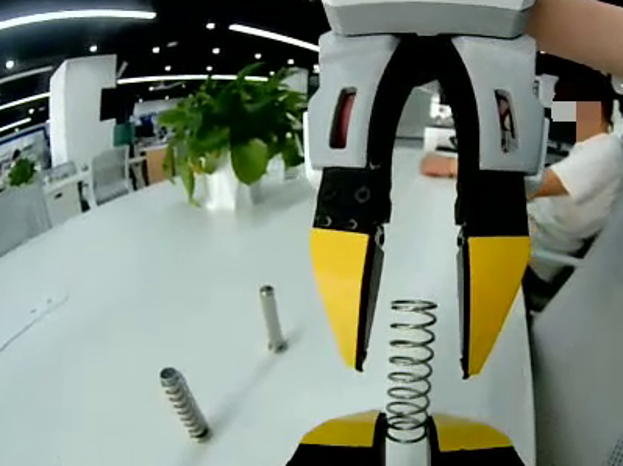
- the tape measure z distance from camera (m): tape measure not visible
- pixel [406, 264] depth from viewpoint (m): 0.403
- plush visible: no
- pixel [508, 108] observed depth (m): 0.095
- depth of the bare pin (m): 0.258
